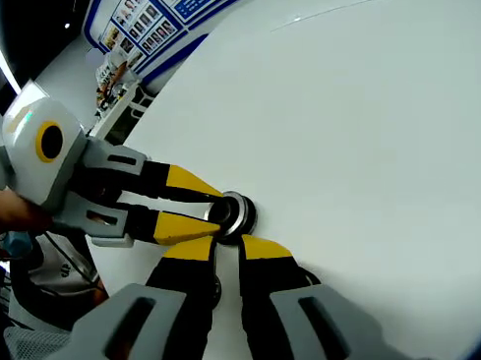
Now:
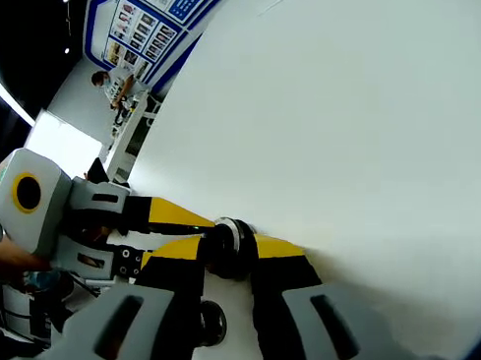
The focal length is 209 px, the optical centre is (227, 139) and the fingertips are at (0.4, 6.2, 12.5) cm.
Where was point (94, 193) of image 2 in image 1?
[110, 154]
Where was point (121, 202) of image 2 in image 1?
[139, 165]
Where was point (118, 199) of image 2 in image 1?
[136, 162]
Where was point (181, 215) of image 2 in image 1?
[195, 183]
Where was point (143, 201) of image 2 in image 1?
[161, 166]
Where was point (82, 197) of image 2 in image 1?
[96, 156]
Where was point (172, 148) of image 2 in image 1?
[170, 129]
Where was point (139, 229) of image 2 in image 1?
[148, 194]
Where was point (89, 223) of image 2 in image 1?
[101, 183]
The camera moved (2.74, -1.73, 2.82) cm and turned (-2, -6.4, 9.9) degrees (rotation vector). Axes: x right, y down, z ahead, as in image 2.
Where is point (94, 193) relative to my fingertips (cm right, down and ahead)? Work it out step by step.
Match in image 1: (110, 154)
Lens distortion: too large to triangulate
Estimated depth ≈ 13.7 cm
Right of the camera ≈ -10.4 cm
Down from the camera ≈ 4.2 cm
Offset = (right, down, depth) - fingertips = (-10.4, 4.2, 13.7) - (0.4, 6.2, 12.5) = (-10.8, -2.0, 1.2) cm
Between the fingers? no
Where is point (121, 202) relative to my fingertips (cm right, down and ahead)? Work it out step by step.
Match in image 1: (139, 165)
Lens distortion: too large to triangulate
Estimated depth ≈ 13.4 cm
Right of the camera ≈ -7.7 cm
Down from the camera ≈ 4.6 cm
Offset = (right, down, depth) - fingertips = (-7.7, 4.6, 13.4) - (0.4, 6.2, 12.5) = (-8.1, -1.6, 0.9) cm
Between the fingers? no
